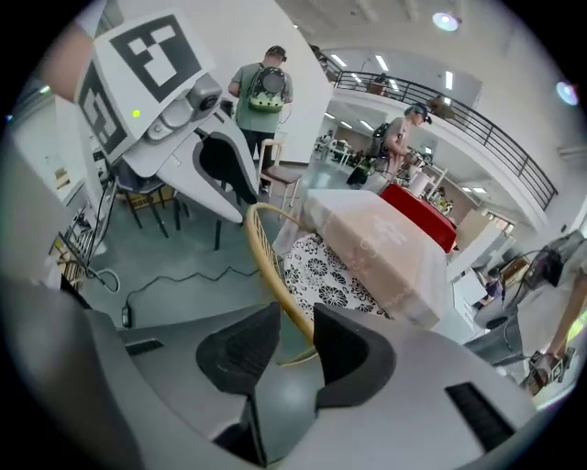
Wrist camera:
Question: Tell me if point (329, 151) is beyond 9.4 metres from the camera.
Answer: No.

Question: What distance is point (330, 135) from the camera at, in metres? Roughly is fine.
Answer: 4.0 metres.

Question: What's the camera's distance to point (386, 310), in metres? Roughly is fine.
Answer: 0.4 metres.

Question: Estimate the camera's range to point (341, 207). Use metres. Roughly is fine.
Answer: 0.5 metres.

Question: Could you check if point (194, 240) is closer to the camera than 0.5 metres?
Answer: No.

Question: Identify whichever of point (270, 235) and point (318, 108) lies farther from the camera.
Answer: Point (318, 108).

Question: What's the spatial distance between point (194, 240) and point (341, 207), in metres? Roughly is fine.
Answer: 1.1 metres.

